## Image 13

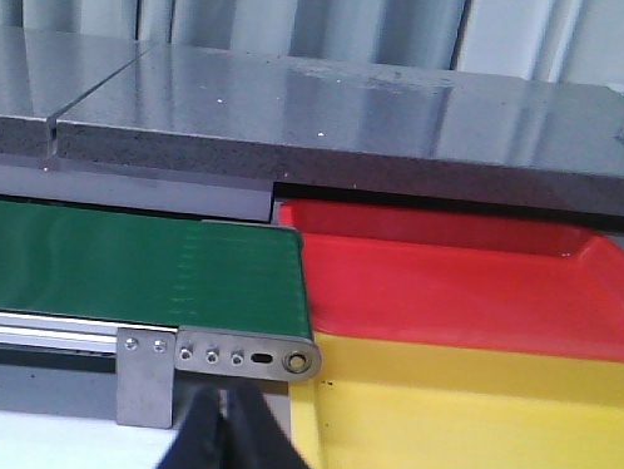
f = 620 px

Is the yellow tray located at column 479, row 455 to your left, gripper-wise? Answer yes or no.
no
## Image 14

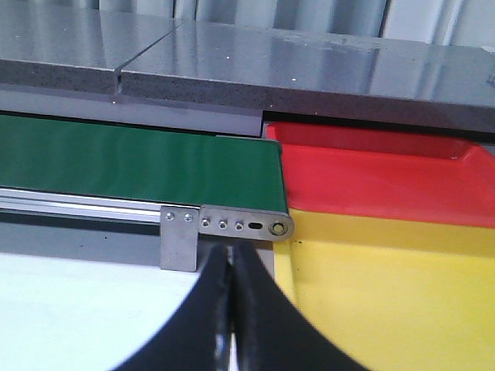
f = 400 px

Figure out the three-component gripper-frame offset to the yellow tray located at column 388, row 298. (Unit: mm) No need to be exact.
133 millimetres to the right, then 162 millimetres down, then 194 millimetres forward
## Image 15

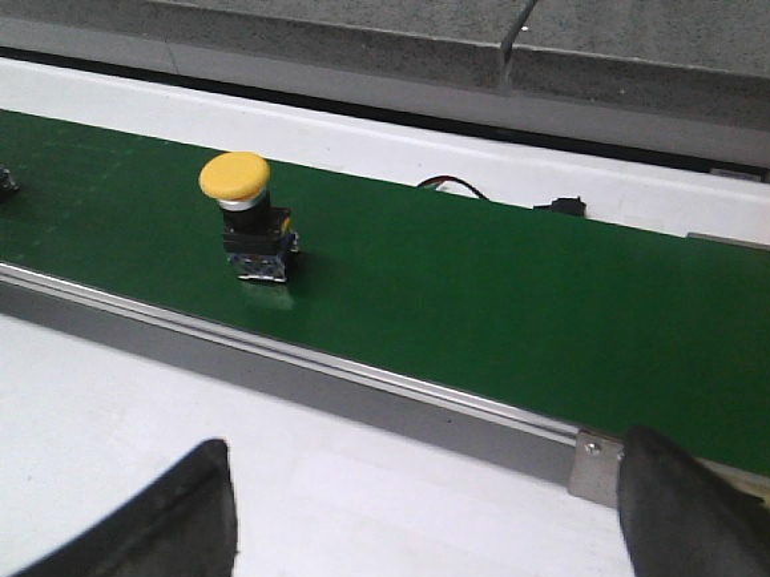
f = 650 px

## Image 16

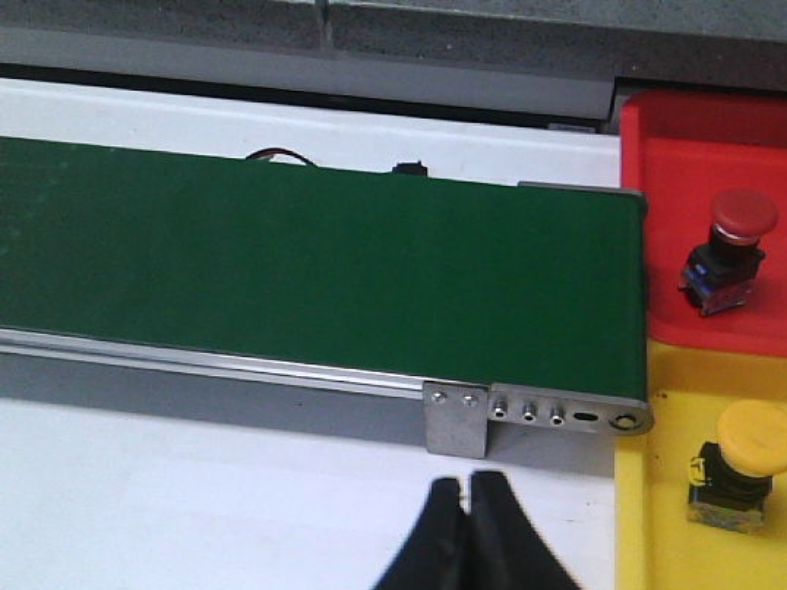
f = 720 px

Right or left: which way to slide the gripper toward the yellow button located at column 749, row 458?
right
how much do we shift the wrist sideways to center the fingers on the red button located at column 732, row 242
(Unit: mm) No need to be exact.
150 millimetres to the right
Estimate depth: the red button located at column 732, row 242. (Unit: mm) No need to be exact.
418 millimetres
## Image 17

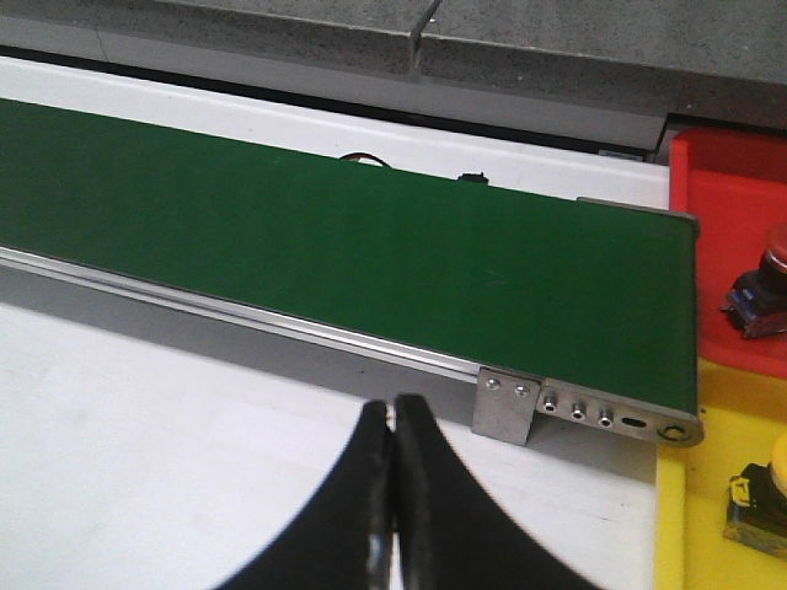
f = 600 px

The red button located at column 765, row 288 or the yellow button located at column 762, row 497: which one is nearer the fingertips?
the yellow button
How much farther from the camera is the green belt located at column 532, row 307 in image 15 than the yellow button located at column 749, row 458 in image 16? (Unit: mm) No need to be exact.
51 millimetres
